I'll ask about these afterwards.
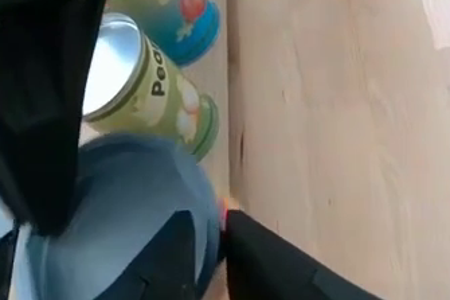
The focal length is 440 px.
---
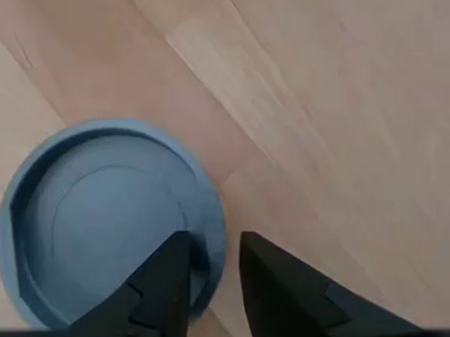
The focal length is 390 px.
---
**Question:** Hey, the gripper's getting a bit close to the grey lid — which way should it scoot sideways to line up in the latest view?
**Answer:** Left.

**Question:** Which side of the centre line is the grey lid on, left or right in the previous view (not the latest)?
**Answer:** Left.

